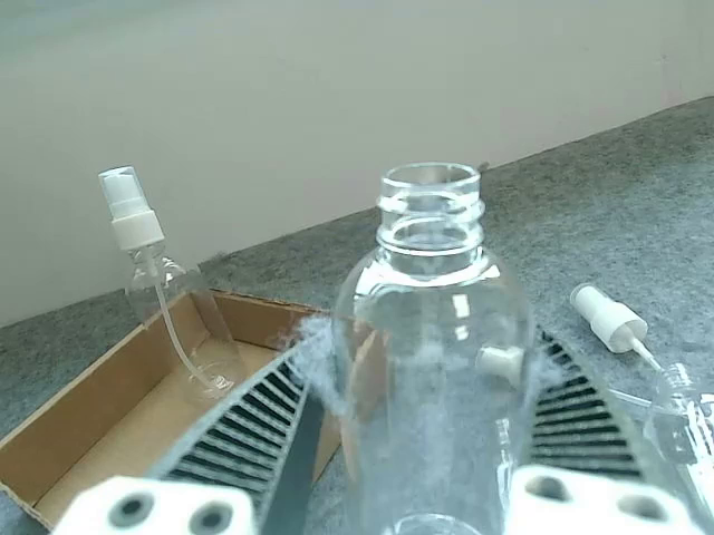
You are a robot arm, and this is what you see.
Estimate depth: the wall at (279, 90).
41.1 cm

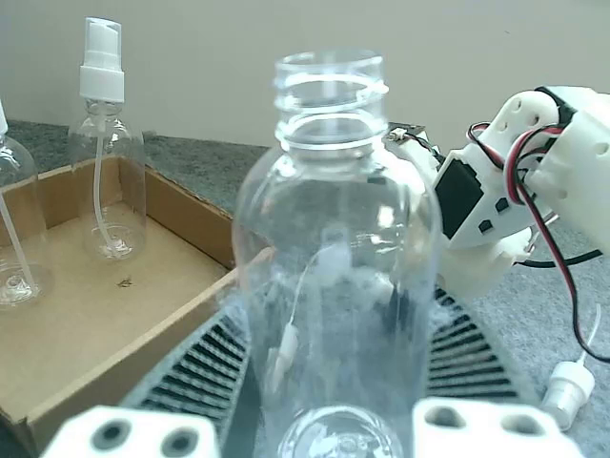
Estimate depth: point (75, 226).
31.9 cm

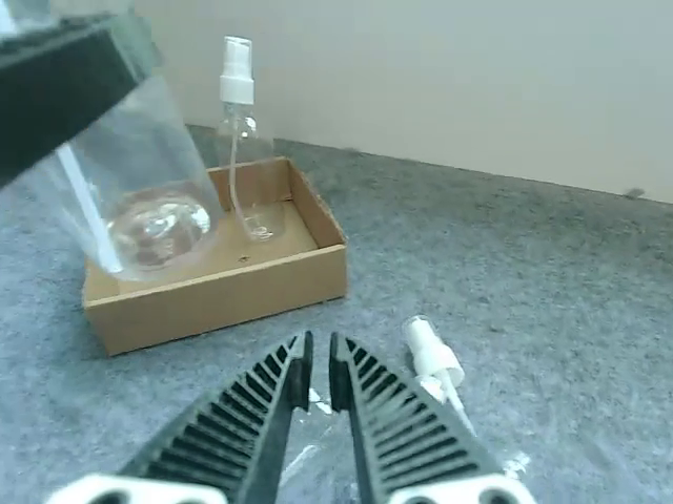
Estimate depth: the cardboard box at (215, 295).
28.1 cm

